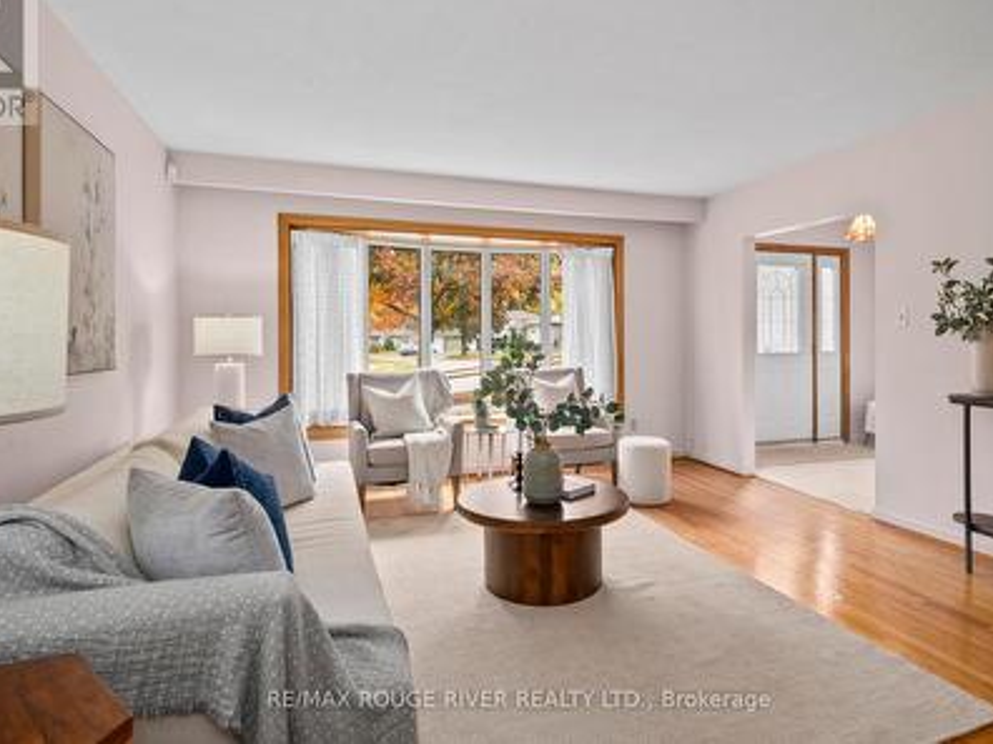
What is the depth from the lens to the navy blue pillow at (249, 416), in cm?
294.3
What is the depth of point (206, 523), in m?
1.449
